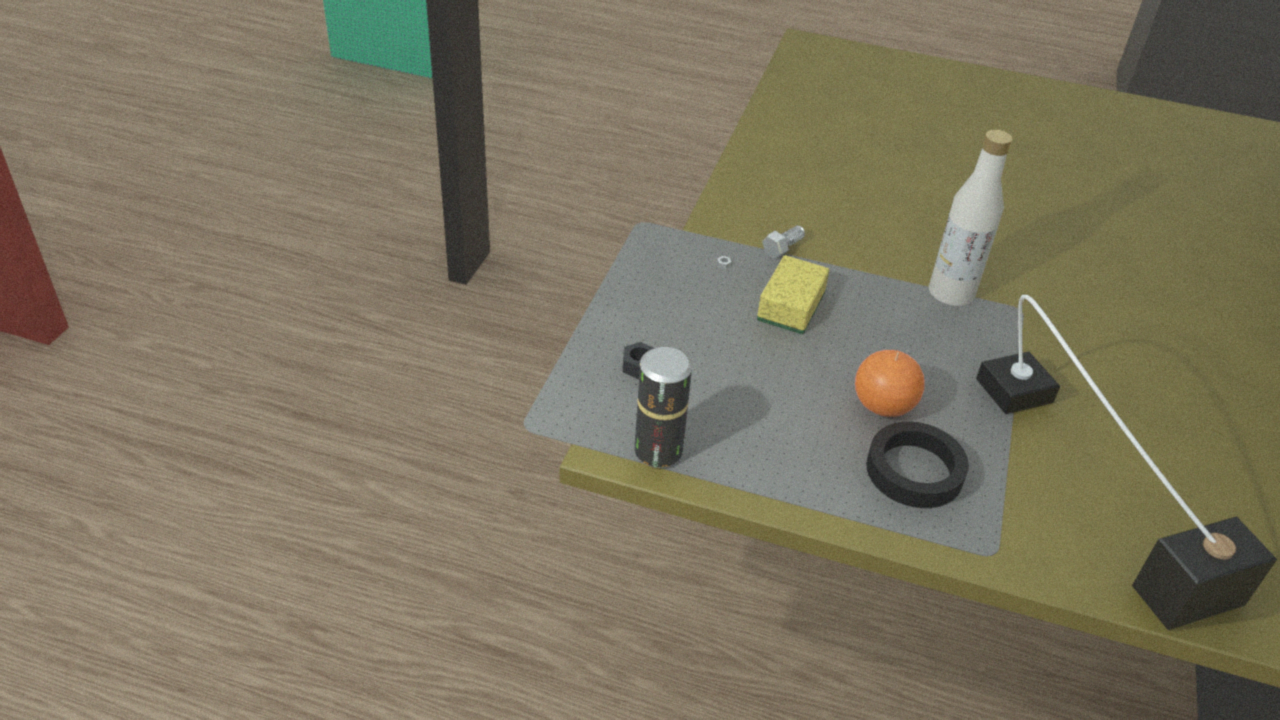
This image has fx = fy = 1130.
> Could you work out the distance between the sponge seen at x=793, y=294 and the bolt seen at x=782, y=241?
It comes to 0.13 metres.
> Distance of pixel x=1174, y=664 from the lens?
Somewhere near 2.09 metres.
> is pixel x=880, y=447 behind the bolt seen at x=782, y=241 depth-wise
no
> Tell me the distance from the viewpoint to the sponge seen at x=793, y=294.
1.39 metres from the camera.
> As seen in the photo, which lies farther from the camera: pixel x=1015, y=218 or pixel x=986, y=169?
Pixel x=1015, y=218, by depth.
> How distant is the bottle seen at x=971, y=226 from pixel x=880, y=447?
0.33 metres or so.
> Which would the camera see as farther away: the bottle seen at x=971, y=226 or pixel x=565, y=191?
Pixel x=565, y=191 is farther.
